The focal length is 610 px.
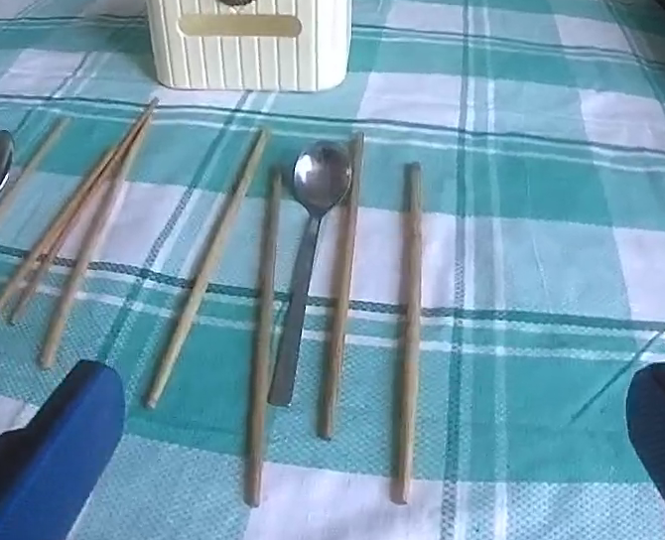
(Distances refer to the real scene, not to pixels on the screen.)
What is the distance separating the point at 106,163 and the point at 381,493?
0.293m

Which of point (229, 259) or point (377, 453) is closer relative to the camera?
point (377, 453)

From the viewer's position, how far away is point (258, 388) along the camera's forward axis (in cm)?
28.0

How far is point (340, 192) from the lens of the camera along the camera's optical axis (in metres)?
0.373

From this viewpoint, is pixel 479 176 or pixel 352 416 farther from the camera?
pixel 479 176

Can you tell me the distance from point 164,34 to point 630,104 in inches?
15.45

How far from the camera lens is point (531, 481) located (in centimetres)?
24.6

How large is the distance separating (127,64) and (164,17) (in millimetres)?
100

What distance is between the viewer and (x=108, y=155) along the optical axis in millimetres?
411

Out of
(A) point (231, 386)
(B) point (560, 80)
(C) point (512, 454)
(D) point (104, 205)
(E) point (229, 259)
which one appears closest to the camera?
(C) point (512, 454)

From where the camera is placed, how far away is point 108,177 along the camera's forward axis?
0.397 meters

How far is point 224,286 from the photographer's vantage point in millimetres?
330

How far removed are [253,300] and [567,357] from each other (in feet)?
0.543

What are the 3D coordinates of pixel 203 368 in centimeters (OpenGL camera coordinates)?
(-6.3, -4.9, -29.2)

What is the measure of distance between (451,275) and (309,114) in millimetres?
186

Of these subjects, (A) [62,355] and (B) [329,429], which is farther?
(A) [62,355]

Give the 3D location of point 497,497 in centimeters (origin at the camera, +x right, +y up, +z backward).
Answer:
(6.8, -9.9, -24.1)

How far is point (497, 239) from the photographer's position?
1.165 ft

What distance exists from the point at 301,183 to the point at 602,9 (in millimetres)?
479

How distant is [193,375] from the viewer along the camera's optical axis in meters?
0.289

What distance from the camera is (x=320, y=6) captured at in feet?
1.376

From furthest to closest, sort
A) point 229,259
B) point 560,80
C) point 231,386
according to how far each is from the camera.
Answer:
point 560,80 → point 229,259 → point 231,386

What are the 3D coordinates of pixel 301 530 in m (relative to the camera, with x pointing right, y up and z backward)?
(-0.014, -0.107, -0.233)
